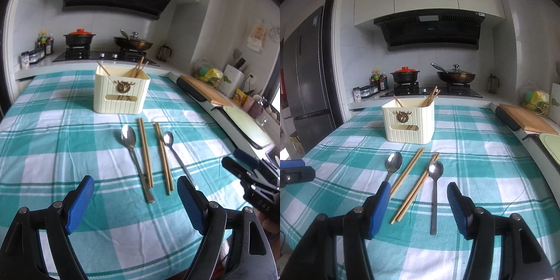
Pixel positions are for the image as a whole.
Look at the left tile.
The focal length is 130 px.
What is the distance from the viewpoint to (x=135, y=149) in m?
0.327

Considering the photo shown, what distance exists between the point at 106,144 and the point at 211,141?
36.0 cm

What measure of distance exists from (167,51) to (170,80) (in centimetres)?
53.9

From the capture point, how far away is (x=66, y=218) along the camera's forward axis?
0.200 feet

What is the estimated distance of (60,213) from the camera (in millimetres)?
62

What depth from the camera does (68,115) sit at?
35.6cm

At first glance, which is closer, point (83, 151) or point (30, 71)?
point (83, 151)

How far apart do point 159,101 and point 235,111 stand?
41.8 cm

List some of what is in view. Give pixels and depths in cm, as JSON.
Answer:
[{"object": "cream holder", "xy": [121, 95], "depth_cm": 37.3}]

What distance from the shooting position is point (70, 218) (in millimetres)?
62

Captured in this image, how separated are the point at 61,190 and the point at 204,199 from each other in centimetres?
23.7

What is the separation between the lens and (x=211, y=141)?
43.4cm

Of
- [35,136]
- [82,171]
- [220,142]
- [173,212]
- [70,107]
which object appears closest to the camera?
[173,212]

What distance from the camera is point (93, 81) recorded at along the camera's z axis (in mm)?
566

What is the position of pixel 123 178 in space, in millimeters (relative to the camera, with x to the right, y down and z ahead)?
(-34, 77, 261)

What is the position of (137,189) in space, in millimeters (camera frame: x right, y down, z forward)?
(-4, 97, 250)

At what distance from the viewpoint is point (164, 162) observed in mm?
311

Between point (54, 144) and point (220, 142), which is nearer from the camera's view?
point (54, 144)
